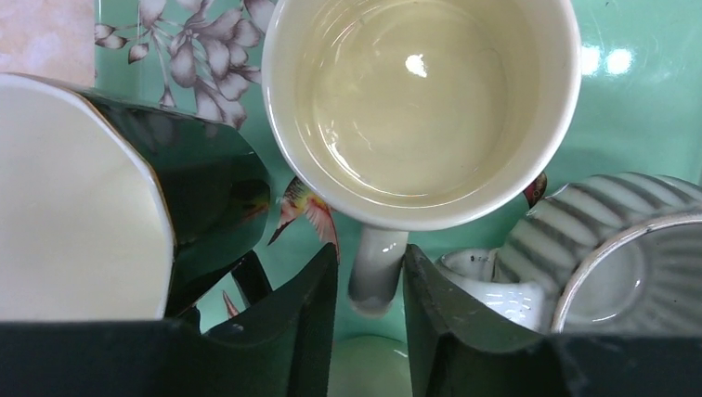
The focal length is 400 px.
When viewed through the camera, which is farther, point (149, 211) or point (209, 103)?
point (209, 103)

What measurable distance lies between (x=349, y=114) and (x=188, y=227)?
4.06 inches

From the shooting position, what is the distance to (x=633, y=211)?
12.5cm

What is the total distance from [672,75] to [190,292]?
223mm

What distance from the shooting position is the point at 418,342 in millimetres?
102

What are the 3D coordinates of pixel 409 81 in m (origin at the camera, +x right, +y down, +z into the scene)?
(0.027, -0.053, 0.182)

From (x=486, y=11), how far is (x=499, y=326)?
0.370 feet

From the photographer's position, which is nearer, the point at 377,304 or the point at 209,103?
the point at 377,304

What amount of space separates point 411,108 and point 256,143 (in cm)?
8.1

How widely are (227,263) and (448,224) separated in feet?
0.25

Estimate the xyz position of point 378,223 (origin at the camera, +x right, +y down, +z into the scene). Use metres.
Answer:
(0.008, 0.007, 0.119)

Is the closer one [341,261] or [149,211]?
[149,211]

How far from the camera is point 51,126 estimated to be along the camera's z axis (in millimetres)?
106

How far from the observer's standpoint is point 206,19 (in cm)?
20.3

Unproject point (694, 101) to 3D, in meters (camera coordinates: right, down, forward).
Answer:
(0.162, -0.046, 0.180)

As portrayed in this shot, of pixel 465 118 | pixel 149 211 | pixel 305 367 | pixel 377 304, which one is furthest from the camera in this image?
pixel 465 118

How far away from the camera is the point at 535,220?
0.16 meters

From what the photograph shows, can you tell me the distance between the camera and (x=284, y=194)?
0.692 feet

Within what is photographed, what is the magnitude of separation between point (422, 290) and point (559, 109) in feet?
0.22

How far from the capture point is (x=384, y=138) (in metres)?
0.19

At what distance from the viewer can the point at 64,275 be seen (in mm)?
126

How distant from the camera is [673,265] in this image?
17.8cm

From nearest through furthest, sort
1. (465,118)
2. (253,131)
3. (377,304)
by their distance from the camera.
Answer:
(377,304), (465,118), (253,131)
